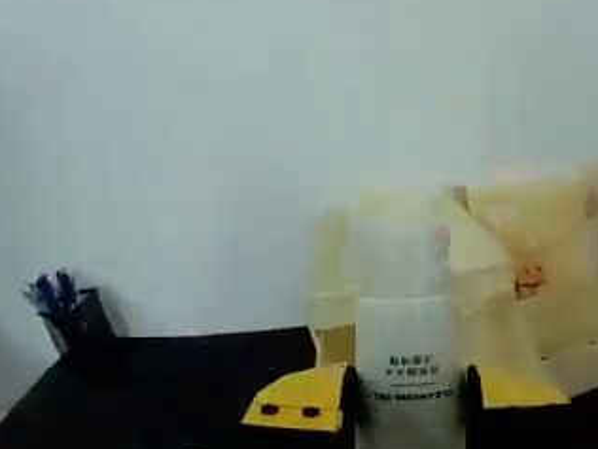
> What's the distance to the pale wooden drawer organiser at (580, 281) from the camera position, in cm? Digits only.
31.2
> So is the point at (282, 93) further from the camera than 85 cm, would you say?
No.
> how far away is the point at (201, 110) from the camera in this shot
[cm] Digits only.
43.7
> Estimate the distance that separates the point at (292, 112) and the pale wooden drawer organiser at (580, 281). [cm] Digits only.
34.4
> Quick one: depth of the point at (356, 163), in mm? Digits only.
427
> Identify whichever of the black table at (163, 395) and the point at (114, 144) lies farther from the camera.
point at (114, 144)
